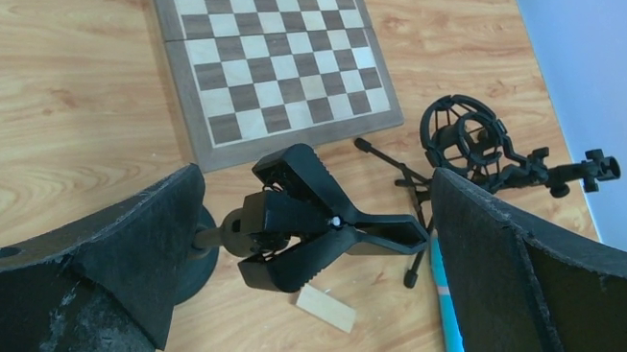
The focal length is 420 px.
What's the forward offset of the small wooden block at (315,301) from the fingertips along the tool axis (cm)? approximately 5.3 cm
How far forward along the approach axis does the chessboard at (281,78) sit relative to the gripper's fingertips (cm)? approximately 27.3 cm
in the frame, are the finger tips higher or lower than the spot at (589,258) higher
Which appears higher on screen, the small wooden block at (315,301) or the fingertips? the fingertips
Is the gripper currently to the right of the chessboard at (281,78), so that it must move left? yes
